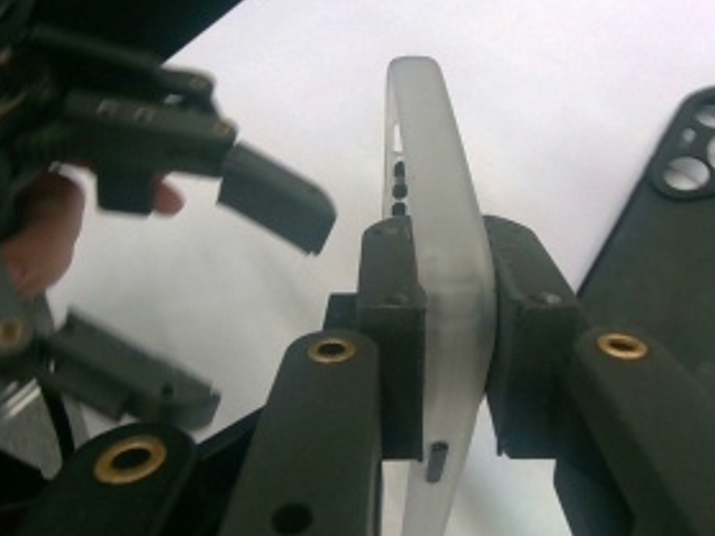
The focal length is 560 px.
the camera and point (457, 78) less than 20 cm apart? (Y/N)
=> N
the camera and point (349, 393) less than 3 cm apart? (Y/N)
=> N
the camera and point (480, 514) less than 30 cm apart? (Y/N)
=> Y
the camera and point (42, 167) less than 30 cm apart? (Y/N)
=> Y
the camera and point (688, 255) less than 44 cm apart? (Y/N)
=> Y
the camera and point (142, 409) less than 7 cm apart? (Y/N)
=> N
